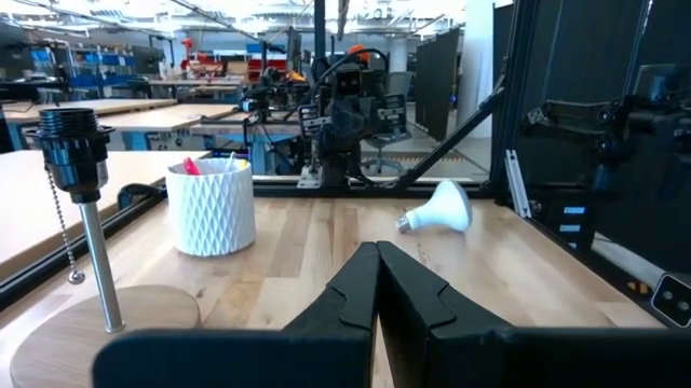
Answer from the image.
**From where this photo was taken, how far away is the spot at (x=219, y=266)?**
Around 0.477m.

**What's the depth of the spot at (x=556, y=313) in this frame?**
Around 0.390m.

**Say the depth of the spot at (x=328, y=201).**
Around 0.731m.

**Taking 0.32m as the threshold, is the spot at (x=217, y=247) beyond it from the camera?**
Yes.

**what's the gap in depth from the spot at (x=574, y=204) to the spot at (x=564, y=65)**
Around 1.378m.

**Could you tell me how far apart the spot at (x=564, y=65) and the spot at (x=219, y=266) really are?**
Around 2.441m.

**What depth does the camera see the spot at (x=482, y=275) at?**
Around 0.465m.

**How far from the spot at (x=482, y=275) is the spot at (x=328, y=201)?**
Around 0.357m.

